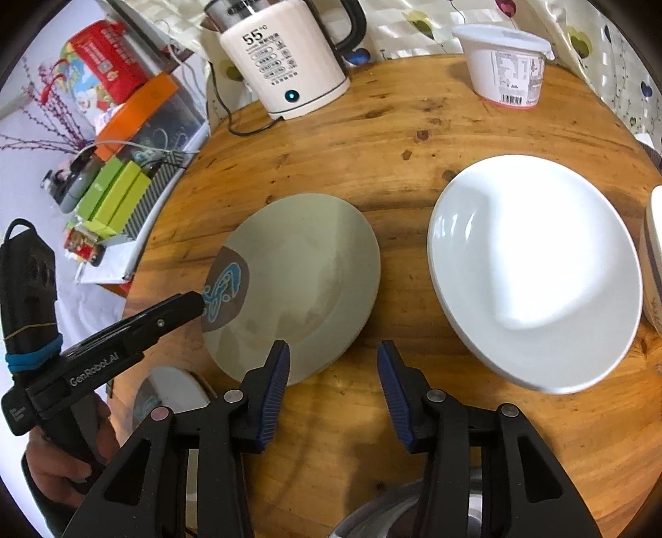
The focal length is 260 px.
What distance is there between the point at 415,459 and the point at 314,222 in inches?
6.84

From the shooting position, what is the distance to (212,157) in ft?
1.236

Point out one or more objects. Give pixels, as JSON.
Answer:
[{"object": "white kettle", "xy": [281, 58]}, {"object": "steel bowl", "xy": [397, 513]}, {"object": "white tub", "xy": [505, 66]}]

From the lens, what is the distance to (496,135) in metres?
0.173

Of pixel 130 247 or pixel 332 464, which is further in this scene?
pixel 130 247

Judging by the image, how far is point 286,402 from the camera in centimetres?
15.4

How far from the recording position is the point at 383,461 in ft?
0.382

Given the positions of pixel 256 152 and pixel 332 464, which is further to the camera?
pixel 256 152

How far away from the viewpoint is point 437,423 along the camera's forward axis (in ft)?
0.212

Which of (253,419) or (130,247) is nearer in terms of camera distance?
(253,419)

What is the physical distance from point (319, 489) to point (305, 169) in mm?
278

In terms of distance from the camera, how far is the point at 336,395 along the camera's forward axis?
0.474 ft

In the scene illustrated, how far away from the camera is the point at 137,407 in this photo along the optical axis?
0.172m

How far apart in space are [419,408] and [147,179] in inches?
24.40

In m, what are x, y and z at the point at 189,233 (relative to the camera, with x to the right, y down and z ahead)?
(-0.182, -0.061, 0.289)

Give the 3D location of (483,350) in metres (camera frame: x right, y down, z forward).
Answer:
(0.052, 0.024, 0.073)

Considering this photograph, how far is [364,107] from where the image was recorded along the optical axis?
26.3 centimetres

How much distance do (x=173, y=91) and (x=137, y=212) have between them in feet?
1.148
